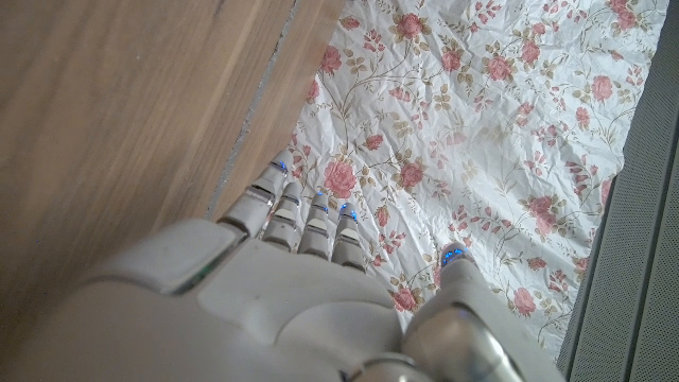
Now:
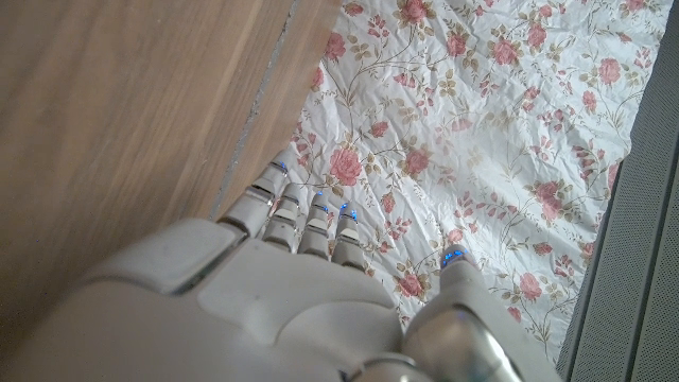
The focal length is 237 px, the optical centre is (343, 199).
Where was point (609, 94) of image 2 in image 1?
[602, 111]
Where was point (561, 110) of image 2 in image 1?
[555, 126]
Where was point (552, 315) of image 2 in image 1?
[546, 331]
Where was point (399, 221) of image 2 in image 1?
[393, 234]
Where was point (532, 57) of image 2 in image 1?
[525, 74]
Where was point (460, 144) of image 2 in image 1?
[455, 158]
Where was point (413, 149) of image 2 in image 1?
[407, 162]
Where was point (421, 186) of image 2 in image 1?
[416, 199]
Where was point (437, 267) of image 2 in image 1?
[431, 281]
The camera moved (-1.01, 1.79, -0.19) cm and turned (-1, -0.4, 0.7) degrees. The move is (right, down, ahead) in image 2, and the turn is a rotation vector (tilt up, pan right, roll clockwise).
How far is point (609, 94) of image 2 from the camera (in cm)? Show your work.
Same point in image 1: (602, 111)
Lens distortion: small, but non-square pixels can throw off triangulation
Estimated depth ~ 62.5 cm
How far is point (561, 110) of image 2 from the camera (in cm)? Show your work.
Same point in image 1: (555, 126)
Lens distortion: small, but non-square pixels can throw off triangulation
Estimated depth ~ 59.6 cm
